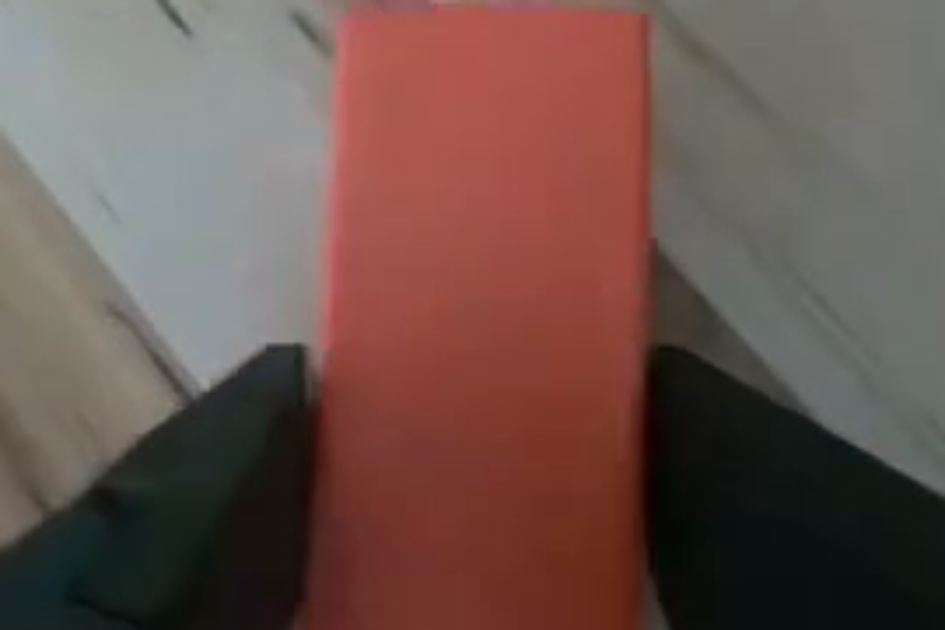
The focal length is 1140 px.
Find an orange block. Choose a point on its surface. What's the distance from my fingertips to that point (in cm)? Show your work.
Where the fingertips would meet: pixel (490, 405), depth ≈ 11.0 cm
Orange block: pixel (474, 551), depth ≈ 9.2 cm
Forward = object depth - fingertip depth = 9.2 - 11.0 = -1.8 cm
Right of the fingertips ≈ -0.3 cm
Down from the fingertips ≈ 0.9 cm
Total distance = √(forward² + right² + down²) = √((-1.8)² + (-0.3)² + 0.9²) = 2.0 cm
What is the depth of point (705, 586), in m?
0.088
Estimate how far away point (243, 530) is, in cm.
7.3
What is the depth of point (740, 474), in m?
0.082
